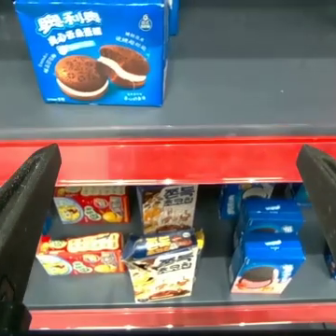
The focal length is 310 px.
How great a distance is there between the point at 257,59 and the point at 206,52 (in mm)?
55

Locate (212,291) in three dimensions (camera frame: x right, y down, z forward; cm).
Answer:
(7.9, 22.1, 54.5)

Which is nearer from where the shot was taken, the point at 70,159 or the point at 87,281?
the point at 70,159

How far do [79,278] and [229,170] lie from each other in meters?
0.404

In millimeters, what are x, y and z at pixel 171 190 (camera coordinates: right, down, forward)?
(5, 36, 496)

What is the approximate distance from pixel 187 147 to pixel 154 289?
1.087ft

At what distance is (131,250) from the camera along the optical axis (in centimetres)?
44.1

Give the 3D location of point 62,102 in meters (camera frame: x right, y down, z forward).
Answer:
(-0.091, -0.057, 0.259)

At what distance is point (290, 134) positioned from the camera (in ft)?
0.844

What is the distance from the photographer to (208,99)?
279 millimetres

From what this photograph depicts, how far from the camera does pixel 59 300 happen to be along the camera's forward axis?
51.3cm

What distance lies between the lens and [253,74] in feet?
1.024

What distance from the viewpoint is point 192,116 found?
260 mm

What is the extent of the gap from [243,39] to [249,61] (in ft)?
0.158

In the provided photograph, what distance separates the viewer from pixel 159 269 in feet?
1.514

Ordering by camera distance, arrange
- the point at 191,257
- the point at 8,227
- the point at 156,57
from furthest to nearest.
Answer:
1. the point at 191,257
2. the point at 156,57
3. the point at 8,227

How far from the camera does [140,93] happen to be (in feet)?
0.841

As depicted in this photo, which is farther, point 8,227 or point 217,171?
point 217,171

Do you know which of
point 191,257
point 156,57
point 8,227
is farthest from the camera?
point 191,257

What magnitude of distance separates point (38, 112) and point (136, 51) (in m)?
0.097

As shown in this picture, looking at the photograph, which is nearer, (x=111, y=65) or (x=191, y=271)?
(x=111, y=65)

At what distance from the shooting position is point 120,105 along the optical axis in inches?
10.41

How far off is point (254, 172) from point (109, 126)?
126 mm
